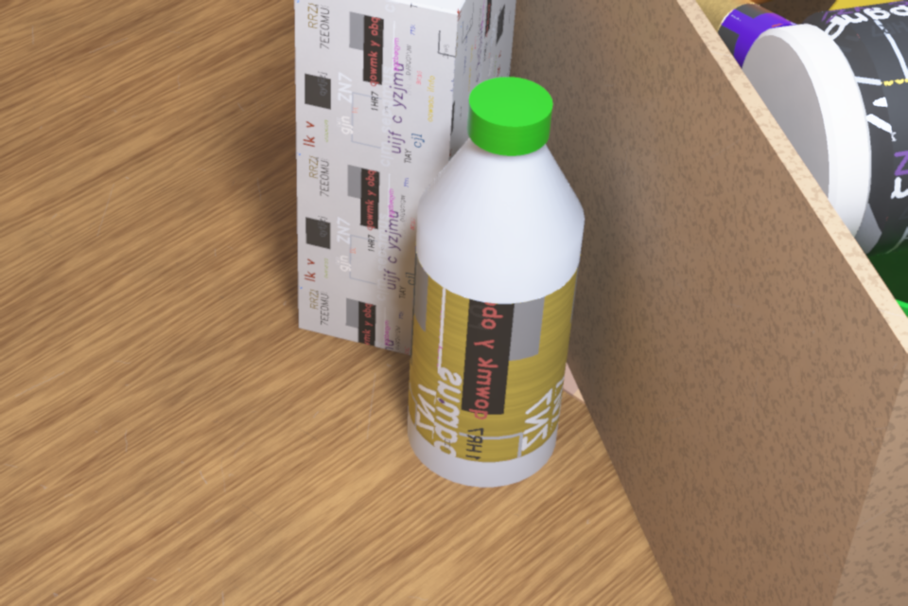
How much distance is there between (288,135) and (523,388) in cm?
25.8

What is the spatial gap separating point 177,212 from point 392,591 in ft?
0.810

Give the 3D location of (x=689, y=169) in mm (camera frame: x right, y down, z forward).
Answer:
(80, -46, 604)

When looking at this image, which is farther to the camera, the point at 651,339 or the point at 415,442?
the point at 415,442

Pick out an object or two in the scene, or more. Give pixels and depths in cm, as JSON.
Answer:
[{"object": "jar", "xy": [846, 112], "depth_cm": 57.5}]

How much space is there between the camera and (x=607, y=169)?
27.02 inches

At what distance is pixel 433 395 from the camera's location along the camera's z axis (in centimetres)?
70.0

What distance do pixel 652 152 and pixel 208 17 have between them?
0.400 m

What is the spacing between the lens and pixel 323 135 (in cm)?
71.1

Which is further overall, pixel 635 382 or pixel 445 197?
pixel 635 382

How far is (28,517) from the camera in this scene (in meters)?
0.700

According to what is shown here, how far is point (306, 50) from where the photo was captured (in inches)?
26.99

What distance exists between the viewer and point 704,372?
617mm

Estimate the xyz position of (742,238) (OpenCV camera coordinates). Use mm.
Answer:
(92, -21, 568)

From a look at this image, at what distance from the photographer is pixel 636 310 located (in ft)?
2.224

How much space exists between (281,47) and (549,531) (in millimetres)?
355

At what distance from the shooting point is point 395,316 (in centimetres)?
76.5

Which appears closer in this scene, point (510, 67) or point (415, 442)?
point (415, 442)
